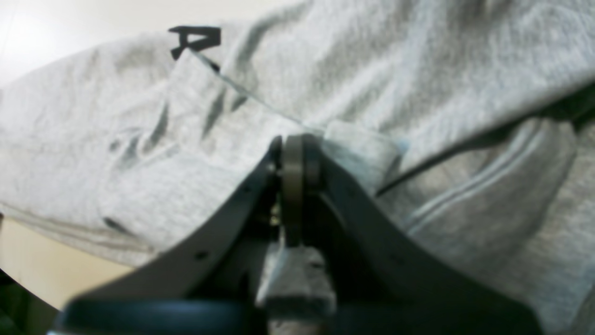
depth from camera for the spot at (273,100)
Spell it out. Fifteen centimetres.
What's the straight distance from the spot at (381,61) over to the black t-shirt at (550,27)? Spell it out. No black t-shirt in this image.
From the camera, how far is the spot at (17,61)? Spell it out. Twenty-four centimetres.
Are the camera and the black letter separated by more than 8.4 centimetres? Return a boolean. True
From where the camera sits, does the t-shirt at (371,70) lie nearer than the spot at (180,89)? Return a boolean. True
